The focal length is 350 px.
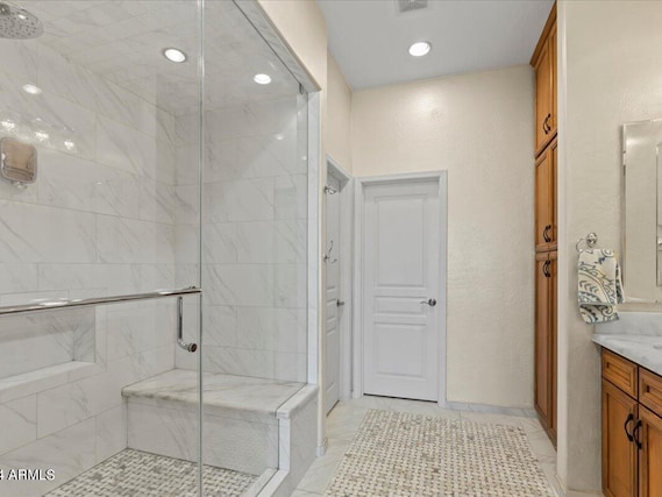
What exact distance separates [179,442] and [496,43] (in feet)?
10.5

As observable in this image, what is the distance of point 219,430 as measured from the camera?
168 cm

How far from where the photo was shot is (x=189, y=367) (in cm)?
153

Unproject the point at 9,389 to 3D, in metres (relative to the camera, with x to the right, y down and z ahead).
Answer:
(-0.90, 0.40, 1.03)

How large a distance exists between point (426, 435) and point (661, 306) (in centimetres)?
165

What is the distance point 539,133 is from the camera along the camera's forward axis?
268 cm

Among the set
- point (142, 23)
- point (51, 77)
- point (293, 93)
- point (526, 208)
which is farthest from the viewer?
point (526, 208)

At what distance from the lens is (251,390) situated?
192cm

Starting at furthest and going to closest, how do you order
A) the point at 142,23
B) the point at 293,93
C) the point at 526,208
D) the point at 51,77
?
1. the point at 526,208
2. the point at 293,93
3. the point at 142,23
4. the point at 51,77

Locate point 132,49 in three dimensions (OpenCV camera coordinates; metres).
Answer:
(-0.73, -0.73, 1.32)

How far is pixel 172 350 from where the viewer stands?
4.81 ft

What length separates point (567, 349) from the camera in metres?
1.84

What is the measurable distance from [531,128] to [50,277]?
10.7 feet

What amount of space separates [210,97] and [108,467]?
1.56m

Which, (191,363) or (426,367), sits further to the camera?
(426,367)

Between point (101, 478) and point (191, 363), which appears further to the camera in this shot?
point (191, 363)

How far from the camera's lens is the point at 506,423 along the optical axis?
107 inches

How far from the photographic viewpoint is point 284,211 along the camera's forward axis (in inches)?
88.2

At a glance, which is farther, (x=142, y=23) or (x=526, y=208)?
(x=526, y=208)

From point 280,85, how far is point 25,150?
146 centimetres

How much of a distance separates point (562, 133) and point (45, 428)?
8.45 ft

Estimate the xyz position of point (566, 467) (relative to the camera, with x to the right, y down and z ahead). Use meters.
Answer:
(1.24, 1.16, 1.82)

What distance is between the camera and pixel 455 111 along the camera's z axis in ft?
10.0
